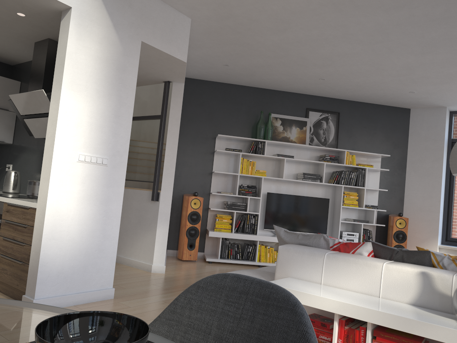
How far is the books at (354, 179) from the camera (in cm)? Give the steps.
Endpoints: (355, 171), (352, 185)
Actual size ~ 25.0 cm
Size in pixels = sqrt((355 - 352)**2 + (185 - 171)**2) = 14 px
Focal length ~ 400 px
Depth = focal length * actual size / size in pixels = 400 * 25.0 / 14 = 714.3 cm
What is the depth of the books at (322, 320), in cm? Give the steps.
Endpoints: (309, 317), (333, 322)
Actual size ~ 17.0 cm
Size in pixels = sqrt((333 - 309)**2 + (322 - 317)**2) = 25 px
Depth = focal length * actual size / size in pixels = 400 * 17.0 / 25 = 272.0 cm
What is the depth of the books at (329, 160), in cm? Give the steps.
Endpoints: (318, 159), (338, 161)
Actual size ~ 34.4 cm
Size in pixels = sqrt((338 - 318)**2 + (161 - 159)**2) = 20 px
Depth = focal length * actual size / size in pixels = 400 * 34.4 / 20 = 688.0 cm
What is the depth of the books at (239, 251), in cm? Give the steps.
Endpoints: (238, 243), (240, 259)
Actual size ~ 27.1 cm
Size in pixels = sqrt((240 - 238)**2 + (259 - 243)**2) = 16 px
Depth = focal length * actual size / size in pixels = 400 * 27.1 / 16 = 677.5 cm
